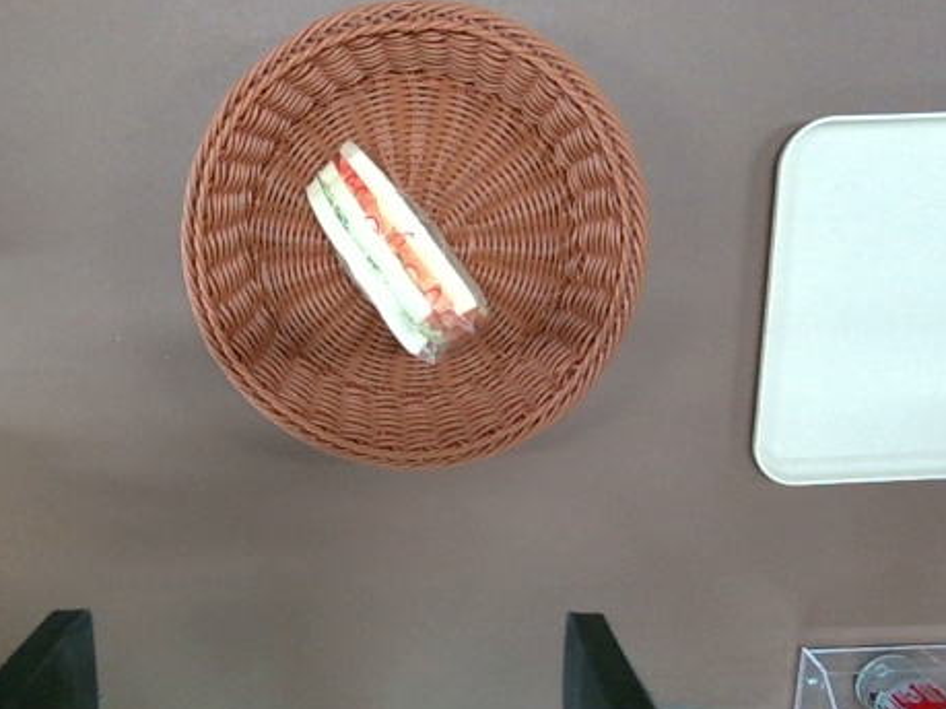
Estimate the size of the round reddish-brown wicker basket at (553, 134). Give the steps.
Real size ≈ 29.2 cm
Opposite edges: (413, 1), (413, 466)
Apparent size = 466 - 1 = 465 px
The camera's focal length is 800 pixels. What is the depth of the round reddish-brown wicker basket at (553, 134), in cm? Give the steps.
Depth = focal length × real size / apparent size = 800 × 29.2 / 465 = 50.2 cm
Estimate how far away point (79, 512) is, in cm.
61.3
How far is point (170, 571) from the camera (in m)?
0.627
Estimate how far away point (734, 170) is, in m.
0.549
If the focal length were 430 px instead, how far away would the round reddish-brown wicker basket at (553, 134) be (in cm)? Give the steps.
Depth = focal length × real size / apparent size = 430 × 29.2 / 465 = 27.0 cm
